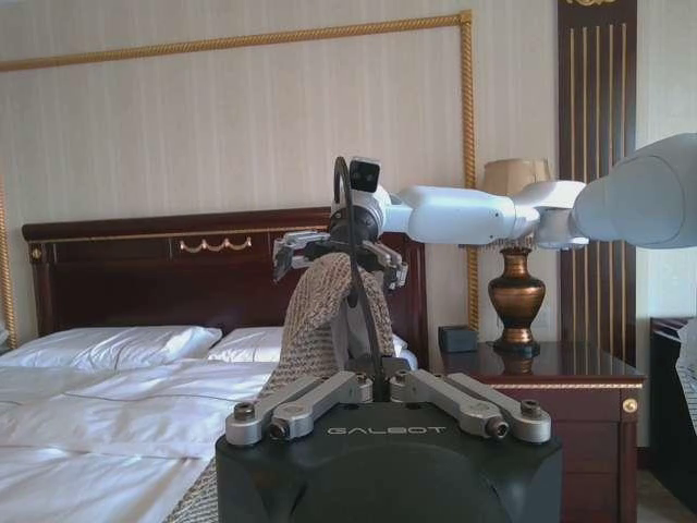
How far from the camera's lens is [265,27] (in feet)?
6.382

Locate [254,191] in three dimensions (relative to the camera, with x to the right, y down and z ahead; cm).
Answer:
(-45.2, -35.5, 200.9)

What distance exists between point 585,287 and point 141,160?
212.0cm

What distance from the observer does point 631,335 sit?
1.835 metres

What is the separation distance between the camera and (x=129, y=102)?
2049 millimetres

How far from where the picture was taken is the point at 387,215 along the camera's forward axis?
0.617 m

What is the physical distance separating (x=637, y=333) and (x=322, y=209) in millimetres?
1468

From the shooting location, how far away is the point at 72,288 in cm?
209.3

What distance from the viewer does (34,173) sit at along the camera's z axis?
213.2cm

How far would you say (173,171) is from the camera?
2048 mm

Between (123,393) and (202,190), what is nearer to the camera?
(123,393)

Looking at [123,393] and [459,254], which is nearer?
[123,393]

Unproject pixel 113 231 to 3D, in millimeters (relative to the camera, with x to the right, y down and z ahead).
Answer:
(-1129, -169, 2030)

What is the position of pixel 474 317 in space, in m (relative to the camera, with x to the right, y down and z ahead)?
(0.546, 0.223, 1.898)

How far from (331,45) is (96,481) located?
6.014 feet

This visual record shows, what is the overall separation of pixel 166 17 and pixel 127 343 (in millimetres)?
1505

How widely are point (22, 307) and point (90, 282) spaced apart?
454 mm

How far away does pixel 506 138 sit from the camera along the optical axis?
185.4 cm

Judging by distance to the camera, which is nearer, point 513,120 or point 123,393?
point 123,393

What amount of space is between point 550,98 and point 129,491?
198.6 centimetres

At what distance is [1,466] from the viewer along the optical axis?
893mm
